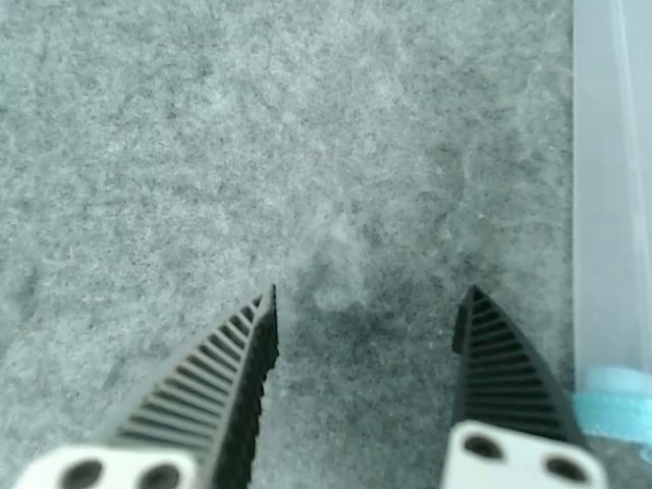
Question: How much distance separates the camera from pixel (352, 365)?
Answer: Pixel (352, 365) appears at a camera distance of 14.4 cm.

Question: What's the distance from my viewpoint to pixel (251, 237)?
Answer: Pixel (251, 237) sits 15.2 cm from the camera.

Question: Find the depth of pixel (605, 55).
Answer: The camera depth at pixel (605, 55) is 15.3 cm.

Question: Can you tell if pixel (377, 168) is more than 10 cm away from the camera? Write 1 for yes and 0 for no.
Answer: 1

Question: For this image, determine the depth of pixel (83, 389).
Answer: In this image, the depth of pixel (83, 389) is roughly 14.6 cm.

